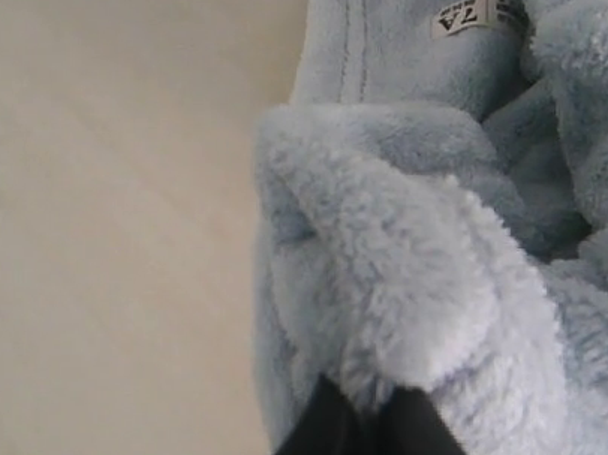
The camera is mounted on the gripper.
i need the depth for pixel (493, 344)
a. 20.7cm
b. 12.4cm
b
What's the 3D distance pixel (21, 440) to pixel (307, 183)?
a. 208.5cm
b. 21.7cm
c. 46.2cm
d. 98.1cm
b
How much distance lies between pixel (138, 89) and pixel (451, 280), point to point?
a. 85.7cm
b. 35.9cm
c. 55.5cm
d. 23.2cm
d
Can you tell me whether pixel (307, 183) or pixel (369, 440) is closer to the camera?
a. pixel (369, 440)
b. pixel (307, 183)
a
